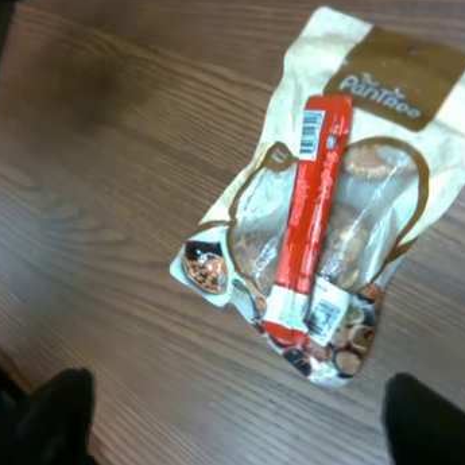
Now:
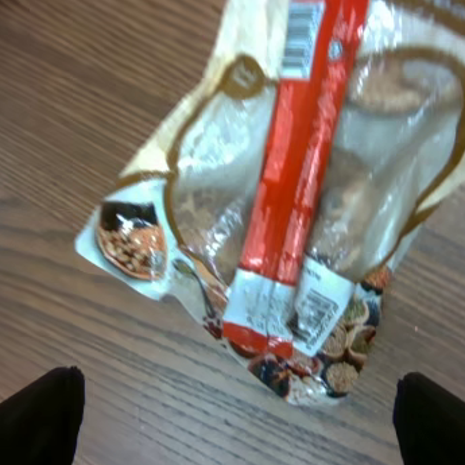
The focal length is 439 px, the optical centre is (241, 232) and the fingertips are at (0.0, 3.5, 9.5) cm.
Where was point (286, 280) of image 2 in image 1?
[302, 291]
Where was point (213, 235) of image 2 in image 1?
[257, 262]
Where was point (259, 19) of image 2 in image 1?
[287, 119]
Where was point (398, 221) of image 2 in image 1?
[382, 252]
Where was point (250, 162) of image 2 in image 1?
[283, 213]
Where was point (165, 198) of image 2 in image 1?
[227, 238]
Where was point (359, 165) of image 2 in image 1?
[352, 214]
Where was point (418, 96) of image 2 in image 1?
[388, 168]
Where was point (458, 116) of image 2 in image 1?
[418, 180]
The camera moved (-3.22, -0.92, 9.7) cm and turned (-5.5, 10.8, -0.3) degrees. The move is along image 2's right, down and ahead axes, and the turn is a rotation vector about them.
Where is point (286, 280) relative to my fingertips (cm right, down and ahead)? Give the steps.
Same point in image 1: (302, 291)
Lens distortion: small
Corrected for the turn = (302, 291) rotated by (5.5, -10.8, 0.3) degrees = (218, 248)
Parallax in x = 218 − 286 = -68 px
Pixels from centre = 218 − 241 = -23 px
Depth = (focal length × move right − pixels from centre × move ahead) ÷ parallax = (439 × (-3.22) − (-23) × 9.7) ÷ (-68) = (-1413.58 − (-223.1)) ÷ (-68) = -1190.48 ÷ (-68) = 17.5 cm
Right of the camera = (x − centre x) × depth ÷ focal length = (286 − 241) × 17.5 ÷ 439 = 1.8 cm
Down from the camera = (y − centre y) × depth ÷ focal length = (280 − 232) × 17.5 ÷ 439 = 1.9 cm
From the fingertips = (right, down, depth) − fingertips = (1.8, 1.9, 17.5) − (0.0, 3.5, 9.5) = (1.8, -1.6, 8.0) cm
Between the fingers? no
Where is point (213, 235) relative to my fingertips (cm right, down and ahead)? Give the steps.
Same point in image 1: (257, 262)
Lens distortion: small
Corrected for the turn = (257, 262) rotated by (5.5, -10.8, 0.3) degrees = (174, 220)
Parallax in x = 174 − 213 = -39 px
Pixels from centre = 174 − 241 = -67 px
Depth = (focal length × move right − pixels from centre × move ahead) ÷ parallax = (439 × (-3.22) − (-67) × 9.7) ÷ (-39) = (-1413.58 − (-649.9)) ÷ (-39) = -763.68 ÷ (-39) = 19.6 cm
Right of the camera = (x − centre x) × depth ÷ focal length = (213 − 241) × 19.6 ÷ 439 = -1.3 cm
Down from the camera = (y − centre y) × depth ÷ focal length = (235 − 232) × 19.6 ÷ 439 = 0.1 cm
From the fingertips = (right, down, depth) − fingertips = (-1.3, 0.1, 19.6) − (0.0, 3.5, 9.5) = (-1.3, -3.4, 10.1) cm
Between the fingers? no
